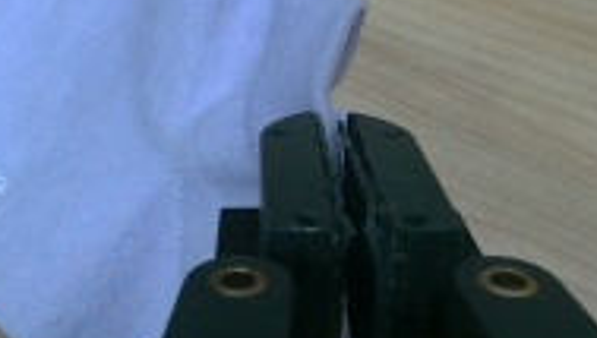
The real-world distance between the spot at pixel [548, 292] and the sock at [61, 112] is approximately 13.1 centimetres.
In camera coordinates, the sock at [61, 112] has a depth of 16.8 centimetres.
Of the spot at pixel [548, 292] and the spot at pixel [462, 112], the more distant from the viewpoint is the spot at pixel [462, 112].
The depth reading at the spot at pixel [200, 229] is 13.6 centimetres.
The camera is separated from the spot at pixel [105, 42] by 17.0 centimetres.
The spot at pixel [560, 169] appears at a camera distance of 16.3 centimetres.
